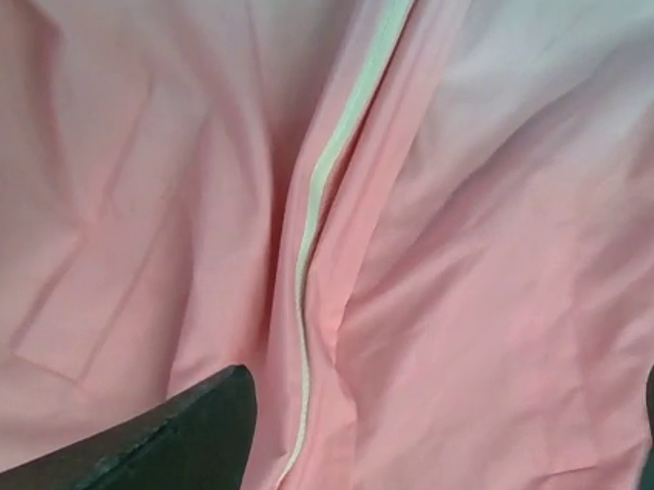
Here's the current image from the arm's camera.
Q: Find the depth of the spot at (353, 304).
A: 38.1 cm
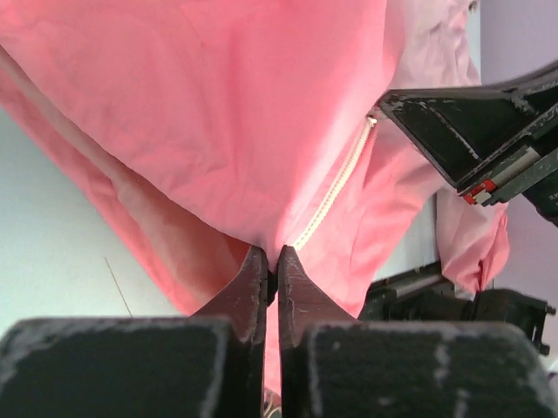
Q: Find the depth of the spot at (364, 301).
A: 44.0 cm
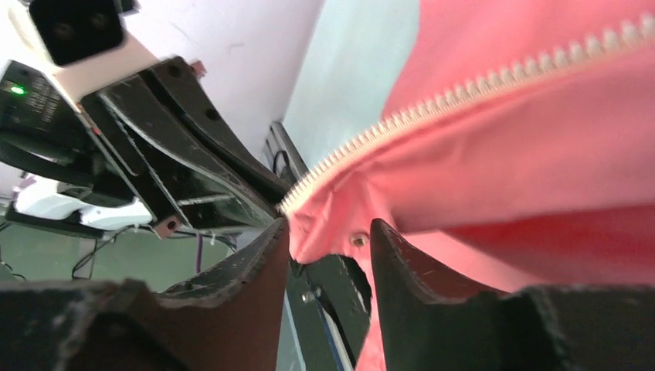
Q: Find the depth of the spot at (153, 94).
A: 19.5 cm
